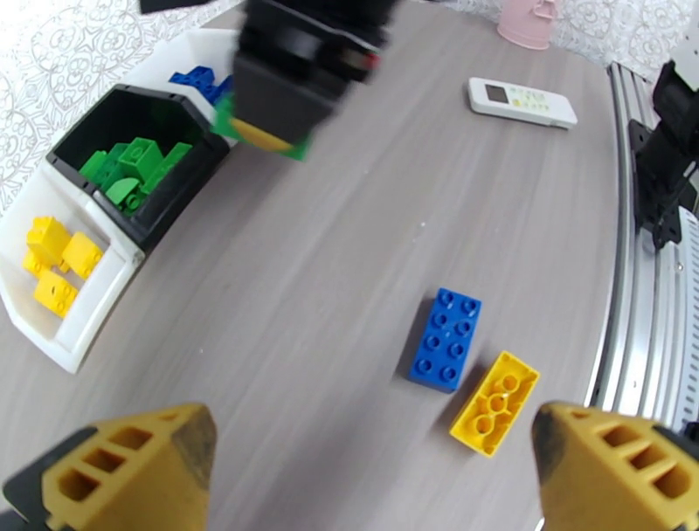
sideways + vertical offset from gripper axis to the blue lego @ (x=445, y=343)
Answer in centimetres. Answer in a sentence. In the gripper's own frame, pointing the fingers straight at the blue lego @ (x=445, y=343) calls for a shift of 4.9 cm to the right and 6.7 cm down.
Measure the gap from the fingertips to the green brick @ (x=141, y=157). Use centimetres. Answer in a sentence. The green brick @ (x=141, y=157) is located 31.1 cm from the end effector's fingertips.
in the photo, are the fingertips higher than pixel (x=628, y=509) Yes.
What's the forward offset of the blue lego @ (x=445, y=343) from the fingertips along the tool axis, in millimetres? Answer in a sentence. The fingertips would come level with the blue lego @ (x=445, y=343) after a forward move of 113 mm.
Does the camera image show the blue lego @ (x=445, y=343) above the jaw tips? Yes.
